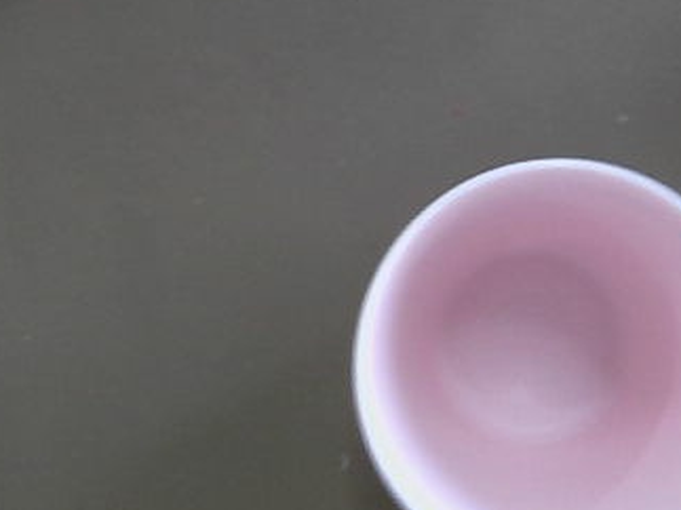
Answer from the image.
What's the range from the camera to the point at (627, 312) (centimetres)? Around 25.7 cm
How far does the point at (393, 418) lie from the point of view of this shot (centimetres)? Around 21.0 cm
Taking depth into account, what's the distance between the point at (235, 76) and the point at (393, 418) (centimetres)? Around 11.8 cm
